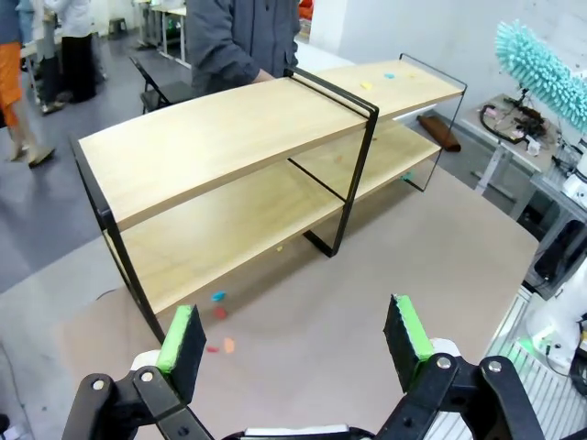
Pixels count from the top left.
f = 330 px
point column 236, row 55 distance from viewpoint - 80.8 centimetres
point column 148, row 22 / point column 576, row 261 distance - 502.9 centimetres
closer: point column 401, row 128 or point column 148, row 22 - point column 401, row 128
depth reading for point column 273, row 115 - 46.9 centimetres
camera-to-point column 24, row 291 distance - 136.4 centimetres
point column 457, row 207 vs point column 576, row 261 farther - point column 576, row 261
